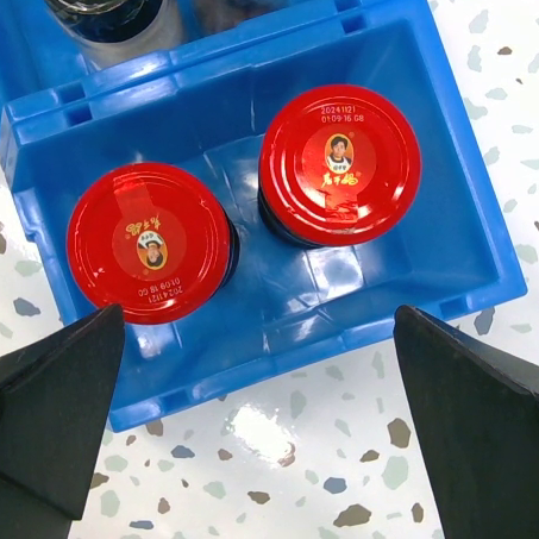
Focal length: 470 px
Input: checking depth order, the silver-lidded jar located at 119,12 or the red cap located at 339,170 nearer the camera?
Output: The red cap.
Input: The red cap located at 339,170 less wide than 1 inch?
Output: No.
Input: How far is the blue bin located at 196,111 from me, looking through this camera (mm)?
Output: 243 millimetres.
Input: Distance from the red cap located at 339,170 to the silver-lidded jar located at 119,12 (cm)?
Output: 12.9 centimetres.
